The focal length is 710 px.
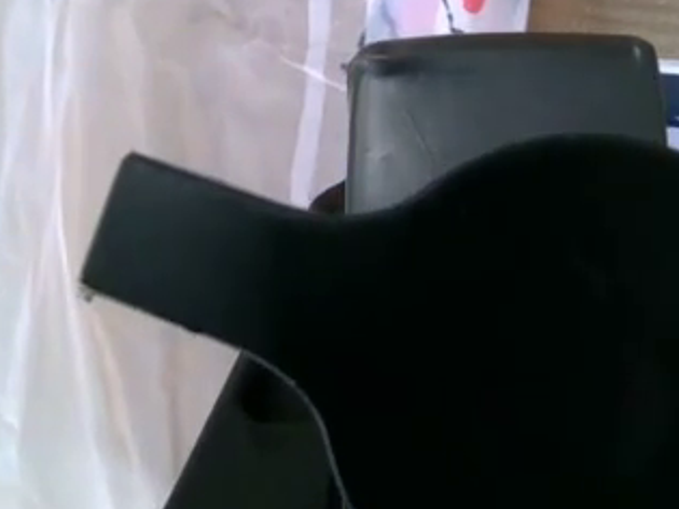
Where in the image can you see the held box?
(503, 93)

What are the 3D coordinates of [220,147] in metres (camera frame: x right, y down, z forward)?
(-0.048, -0.044, 0.296)

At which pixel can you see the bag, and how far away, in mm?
(24, 225), 275 mm

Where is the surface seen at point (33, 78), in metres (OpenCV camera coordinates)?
(-0.109, -0.063, 0.261)

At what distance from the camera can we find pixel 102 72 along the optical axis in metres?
0.290

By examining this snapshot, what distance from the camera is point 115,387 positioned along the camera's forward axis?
31.0 centimetres

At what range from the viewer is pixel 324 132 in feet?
0.896

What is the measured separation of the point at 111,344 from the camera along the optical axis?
0.309m

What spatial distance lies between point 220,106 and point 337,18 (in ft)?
0.200

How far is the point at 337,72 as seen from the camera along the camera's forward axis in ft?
0.892

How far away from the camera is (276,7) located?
0.285 metres

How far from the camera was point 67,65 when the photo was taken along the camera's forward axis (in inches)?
10.85

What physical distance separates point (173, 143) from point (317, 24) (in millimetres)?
80

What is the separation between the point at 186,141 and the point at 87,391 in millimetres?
113

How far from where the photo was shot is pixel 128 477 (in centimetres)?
31.2
